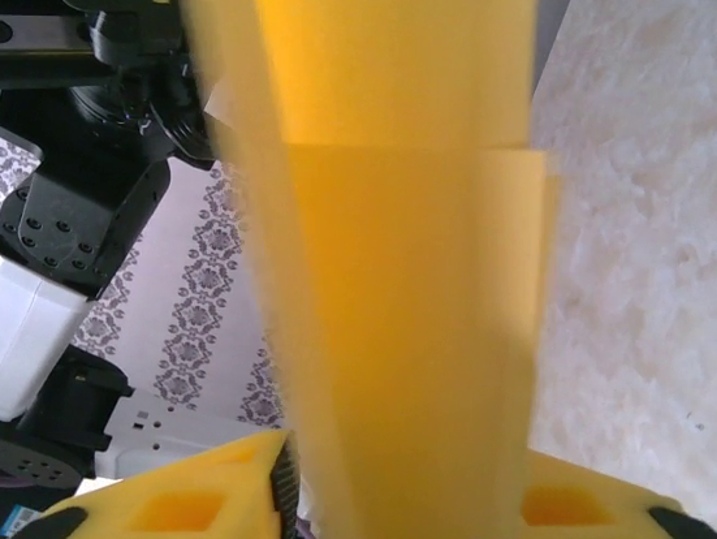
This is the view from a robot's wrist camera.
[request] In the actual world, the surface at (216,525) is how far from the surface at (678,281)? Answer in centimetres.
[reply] 35.1 centimeters
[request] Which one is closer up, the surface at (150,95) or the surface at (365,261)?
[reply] the surface at (365,261)
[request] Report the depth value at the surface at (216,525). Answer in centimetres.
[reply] 6.2 centimeters
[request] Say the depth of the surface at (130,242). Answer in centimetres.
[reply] 25.8 centimeters
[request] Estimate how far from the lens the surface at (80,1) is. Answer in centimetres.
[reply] 10.7 centimeters
